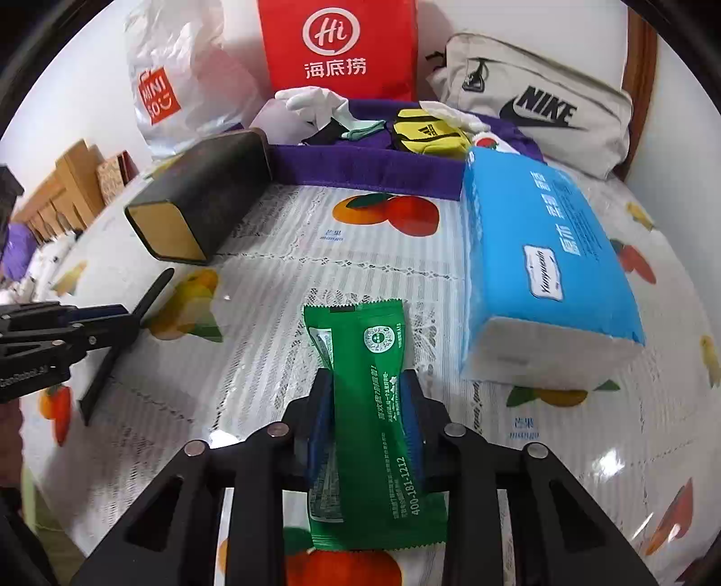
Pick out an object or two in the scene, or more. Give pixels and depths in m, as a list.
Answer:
- green packet (376, 419): 0.114 m
- blue tissue pack (541, 257): 0.098 m

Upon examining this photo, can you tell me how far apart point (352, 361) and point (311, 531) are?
0.082 metres

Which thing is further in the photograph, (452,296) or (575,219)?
(452,296)

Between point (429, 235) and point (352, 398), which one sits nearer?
point (352, 398)

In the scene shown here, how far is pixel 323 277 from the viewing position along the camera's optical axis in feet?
0.565

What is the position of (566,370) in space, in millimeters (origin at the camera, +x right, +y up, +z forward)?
(94, -30, 103)

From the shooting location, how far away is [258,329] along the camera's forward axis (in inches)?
5.93

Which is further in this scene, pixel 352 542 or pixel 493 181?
pixel 493 181

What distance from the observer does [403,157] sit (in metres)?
0.200

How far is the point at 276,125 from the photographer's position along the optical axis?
10.38 inches

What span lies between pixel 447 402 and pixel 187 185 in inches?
8.06

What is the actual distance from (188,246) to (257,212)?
72 millimetres

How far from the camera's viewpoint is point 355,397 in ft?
0.393

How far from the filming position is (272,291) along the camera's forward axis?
0.167 metres

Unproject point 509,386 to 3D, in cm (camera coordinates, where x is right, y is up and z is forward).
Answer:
(7.3, -4.1, 12.4)

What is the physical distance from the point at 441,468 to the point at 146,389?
0.544 ft

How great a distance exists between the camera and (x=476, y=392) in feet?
0.406

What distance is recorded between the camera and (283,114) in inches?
10.24
